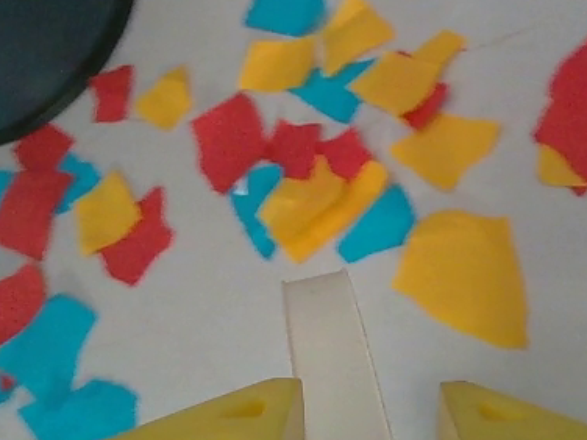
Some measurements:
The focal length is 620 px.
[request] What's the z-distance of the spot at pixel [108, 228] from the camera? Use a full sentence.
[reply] In this image, the depth of the spot at pixel [108, 228] is roughly 431 millimeters.
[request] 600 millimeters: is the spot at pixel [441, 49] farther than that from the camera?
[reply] no
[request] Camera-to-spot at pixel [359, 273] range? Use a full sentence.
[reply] The camera sees the spot at pixel [359, 273] at a depth of 335 millimeters.
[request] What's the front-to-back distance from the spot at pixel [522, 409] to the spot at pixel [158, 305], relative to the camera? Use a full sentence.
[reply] Seen from the camera, the spot at pixel [158, 305] lies further off than the spot at pixel [522, 409] by about 310 millimeters.
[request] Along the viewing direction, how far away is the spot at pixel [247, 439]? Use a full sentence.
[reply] The camera sees the spot at pixel [247, 439] at a depth of 75 millimeters.
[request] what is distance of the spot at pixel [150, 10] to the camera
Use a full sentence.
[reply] The z-distance from the camera to the spot at pixel [150, 10] is 497 millimeters.
